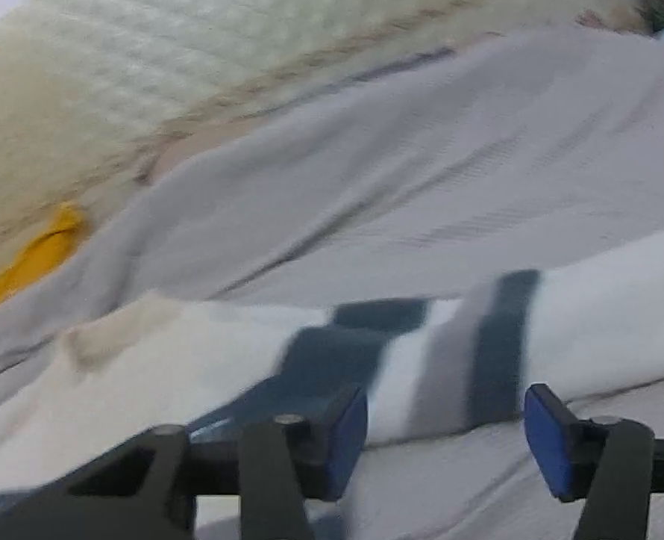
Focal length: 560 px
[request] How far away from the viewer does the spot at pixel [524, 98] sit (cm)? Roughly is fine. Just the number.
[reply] 67
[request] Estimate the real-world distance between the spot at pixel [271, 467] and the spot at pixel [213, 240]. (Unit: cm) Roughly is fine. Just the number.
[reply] 63
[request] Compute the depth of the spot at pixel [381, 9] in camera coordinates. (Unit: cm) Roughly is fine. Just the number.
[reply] 86
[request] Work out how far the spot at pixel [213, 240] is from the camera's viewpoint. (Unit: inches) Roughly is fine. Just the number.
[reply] 27
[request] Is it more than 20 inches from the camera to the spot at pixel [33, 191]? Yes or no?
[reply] yes
